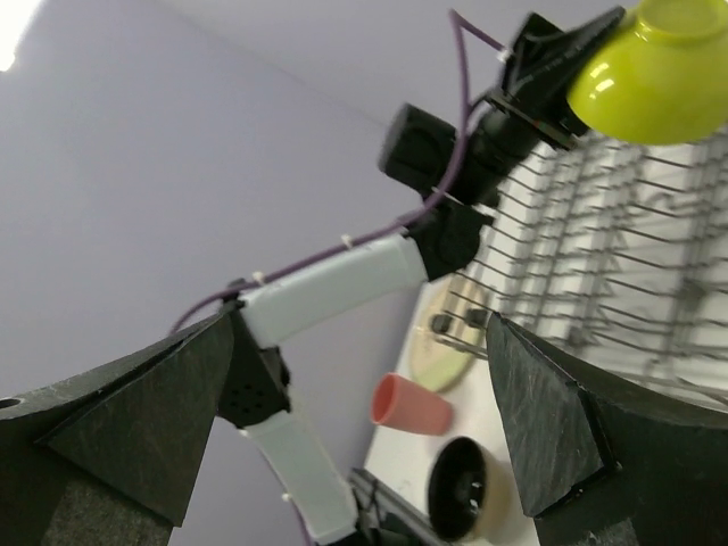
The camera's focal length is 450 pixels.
Operator: Is it the rack seen at (603, 256) or the coral-pink cup seen at (403, 406) that's closer to the camera?
Robot: the rack
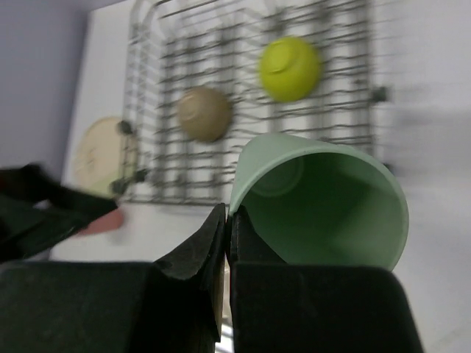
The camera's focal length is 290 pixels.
Operator: Is it the mint-green cup seen at (322, 202) or the tan bowl seen at (204, 114) that's closer to the camera?
Robot: the mint-green cup
